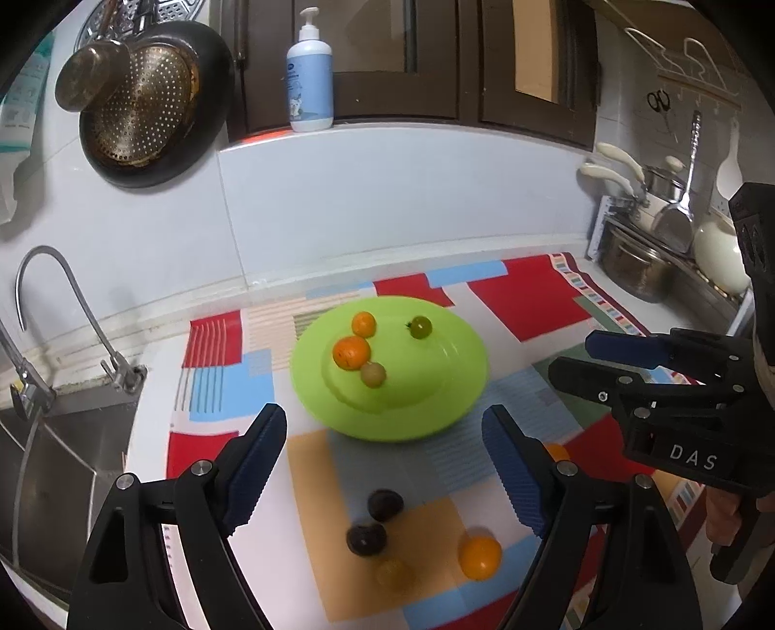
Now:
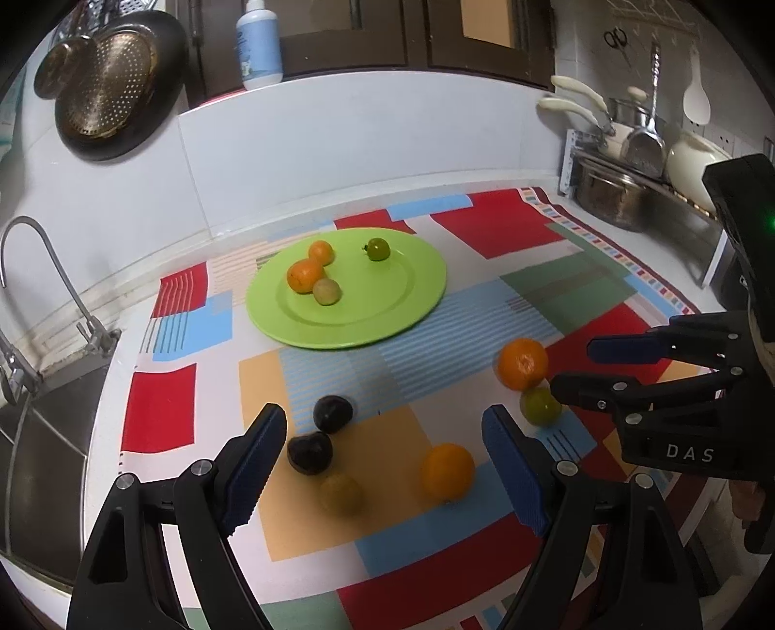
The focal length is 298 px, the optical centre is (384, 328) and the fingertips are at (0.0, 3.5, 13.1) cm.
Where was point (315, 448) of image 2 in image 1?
[371, 535]
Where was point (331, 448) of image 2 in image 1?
[385, 535]
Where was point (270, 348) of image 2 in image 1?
[317, 427]
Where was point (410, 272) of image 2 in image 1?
[451, 357]
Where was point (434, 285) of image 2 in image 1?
[476, 378]
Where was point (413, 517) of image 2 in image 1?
[450, 589]
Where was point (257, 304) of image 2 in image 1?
[301, 376]
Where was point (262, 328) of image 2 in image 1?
[307, 404]
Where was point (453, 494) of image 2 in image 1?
[484, 574]
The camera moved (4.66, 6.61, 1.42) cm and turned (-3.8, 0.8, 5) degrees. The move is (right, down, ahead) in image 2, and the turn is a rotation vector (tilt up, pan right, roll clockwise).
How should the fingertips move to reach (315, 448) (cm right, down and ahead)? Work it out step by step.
Match in image 1: (371, 535)
Lens distortion: too large to triangulate
Estimated depth ≈ 17.2 cm
Right of the camera ≈ -4.3 cm
Down from the camera ≈ 7.5 cm
From the fingertips = (right, down, depth) - fingertips = (-4.3, 7.5, 17.2) - (0.0, 3.5, 13.1) = (-4.3, 4.0, 4.1) cm
Between the fingers? no
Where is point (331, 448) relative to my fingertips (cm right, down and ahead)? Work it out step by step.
Match in image 1: (385, 535)
Lens distortion: too large to triangulate
Estimated depth ≈ 17.9 cm
Right of the camera ≈ -3.4 cm
Down from the camera ≈ 7.7 cm
From the fingertips = (right, down, depth) - fingertips = (-3.4, 7.7, 17.9) - (0.0, 3.5, 13.1) = (-3.4, 4.2, 4.8) cm
Between the fingers? no
